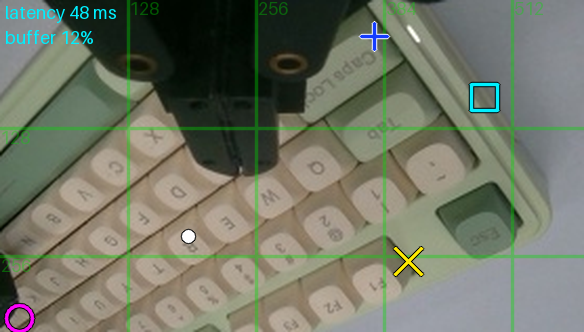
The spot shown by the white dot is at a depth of 6.3 inches.
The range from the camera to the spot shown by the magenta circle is 7.8 inches.
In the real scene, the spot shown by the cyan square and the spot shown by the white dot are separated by 4.2 inches, point to point.
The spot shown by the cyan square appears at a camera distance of 5.4 inches.
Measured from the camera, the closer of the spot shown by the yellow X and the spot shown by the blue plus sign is the spot shown by the blue plus sign.
